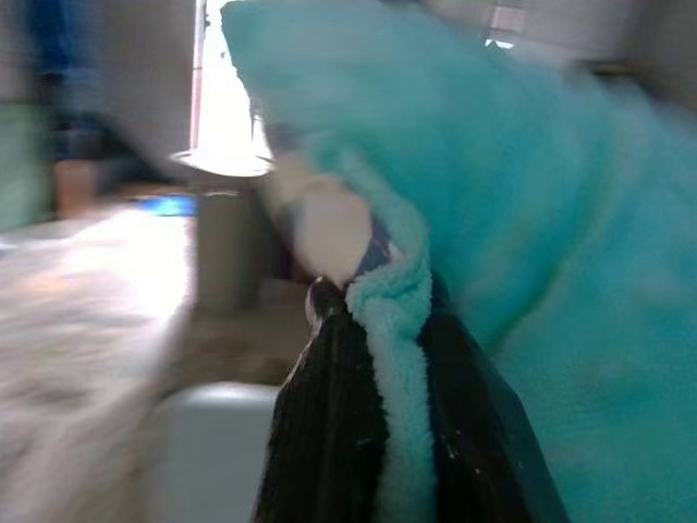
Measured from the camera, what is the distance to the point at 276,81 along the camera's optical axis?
112mm

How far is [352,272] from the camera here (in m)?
0.078

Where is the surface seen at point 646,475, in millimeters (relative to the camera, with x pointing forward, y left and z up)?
(81, -55, -40)

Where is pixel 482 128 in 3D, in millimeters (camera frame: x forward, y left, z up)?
(109, -32, 32)

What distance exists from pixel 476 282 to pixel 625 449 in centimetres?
4.3

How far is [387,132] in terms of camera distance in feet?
0.329

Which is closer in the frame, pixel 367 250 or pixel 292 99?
pixel 367 250

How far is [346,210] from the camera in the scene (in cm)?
8.6

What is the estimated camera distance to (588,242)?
0.354 ft

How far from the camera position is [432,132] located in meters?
0.103

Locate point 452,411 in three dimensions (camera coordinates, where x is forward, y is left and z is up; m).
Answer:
(0.060, -0.014, -0.021)

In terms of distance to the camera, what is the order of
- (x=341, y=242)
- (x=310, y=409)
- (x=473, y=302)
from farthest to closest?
1. (x=473, y=302)
2. (x=341, y=242)
3. (x=310, y=409)

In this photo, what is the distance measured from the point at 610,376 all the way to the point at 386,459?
0.062m

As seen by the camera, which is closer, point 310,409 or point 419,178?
point 310,409

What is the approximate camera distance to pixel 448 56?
0.367 feet

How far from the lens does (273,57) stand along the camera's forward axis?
11.5 cm

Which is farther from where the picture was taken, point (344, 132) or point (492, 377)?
point (344, 132)

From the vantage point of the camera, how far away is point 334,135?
0.098m

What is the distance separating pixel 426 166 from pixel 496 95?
0.099ft

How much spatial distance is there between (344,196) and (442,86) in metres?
0.043

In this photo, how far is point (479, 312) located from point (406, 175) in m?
0.036

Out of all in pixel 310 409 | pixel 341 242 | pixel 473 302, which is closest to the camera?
pixel 310 409
